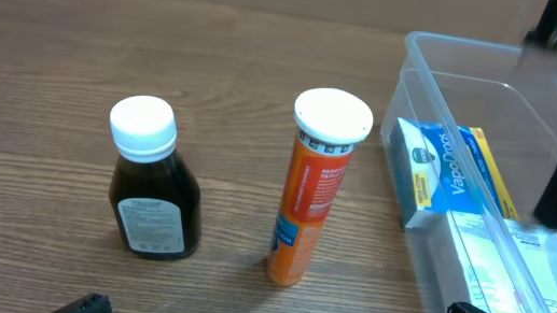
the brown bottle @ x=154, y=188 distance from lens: 18.6cm.
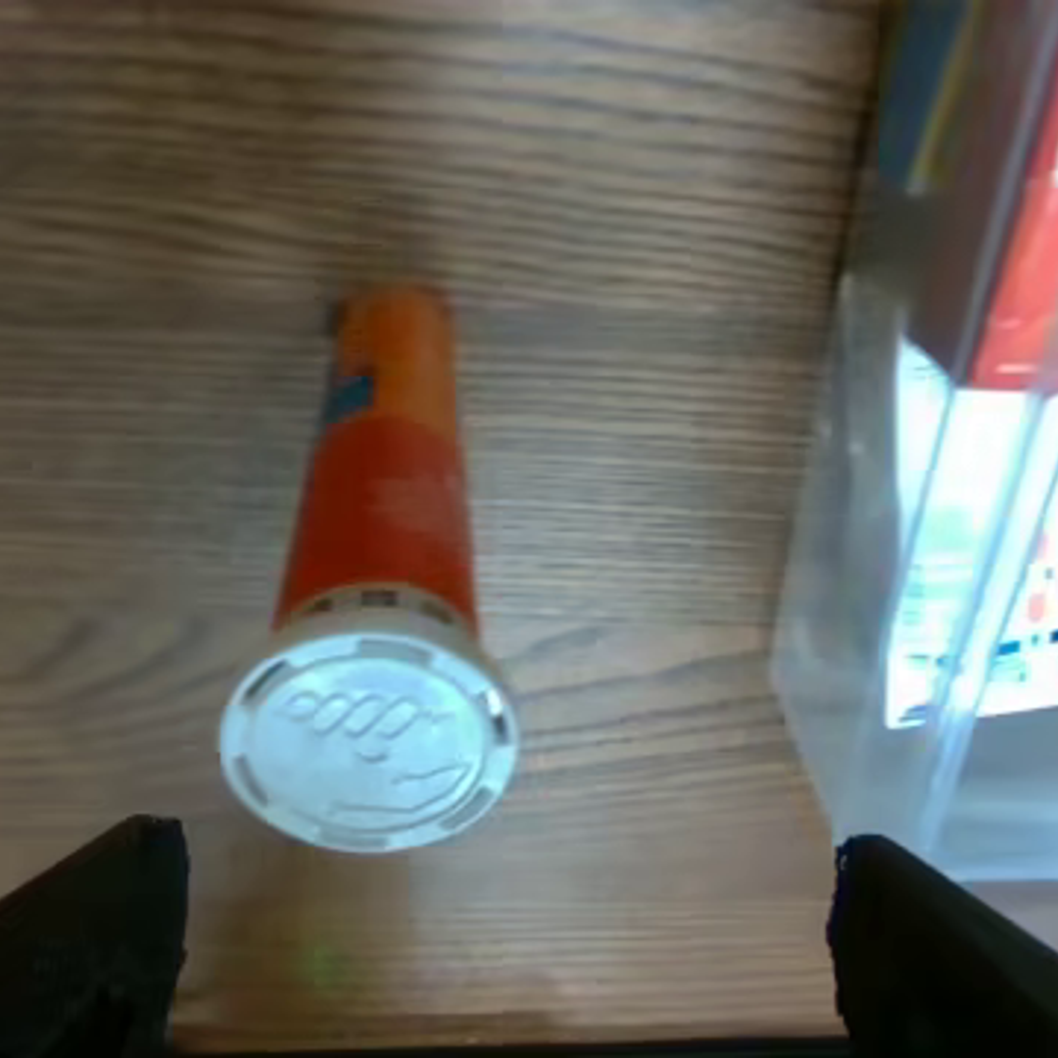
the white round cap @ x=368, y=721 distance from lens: 10.6cm.
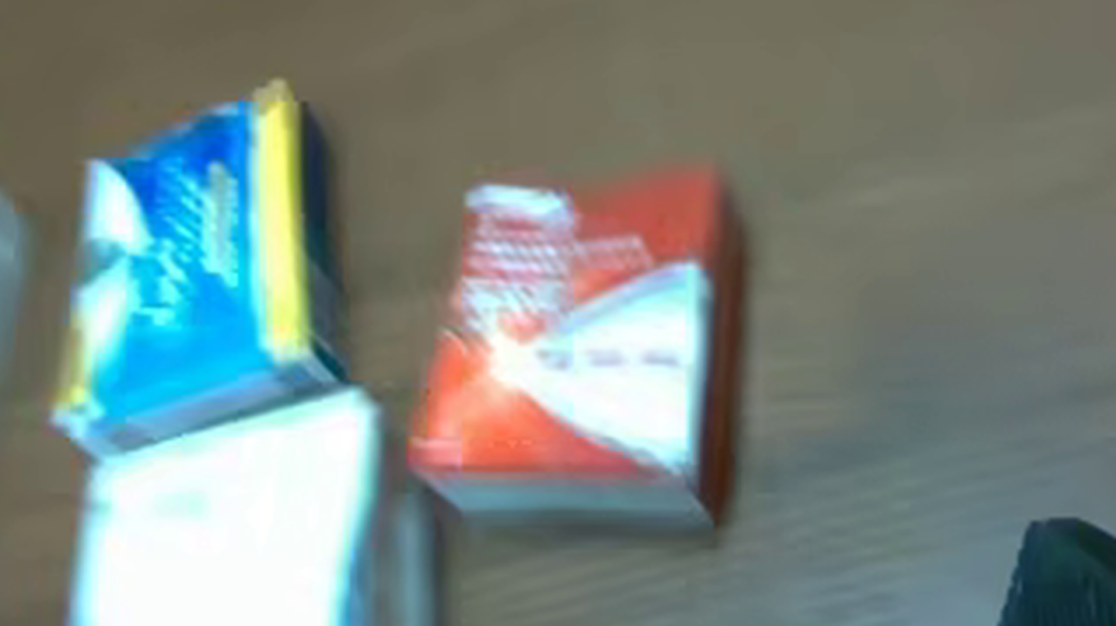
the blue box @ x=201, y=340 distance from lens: 33.2cm.
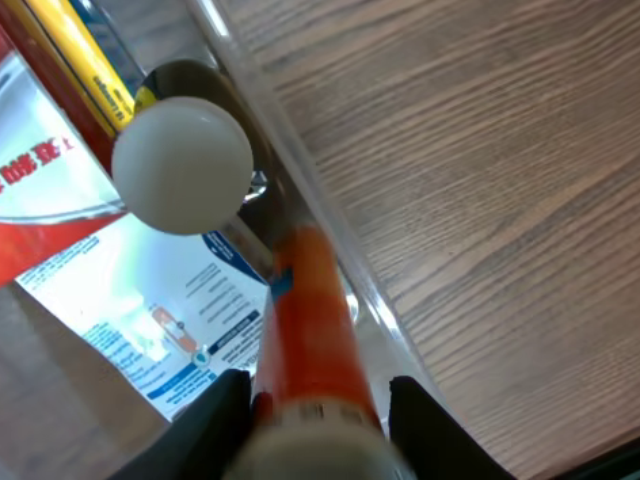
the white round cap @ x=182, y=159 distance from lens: 9.4cm.
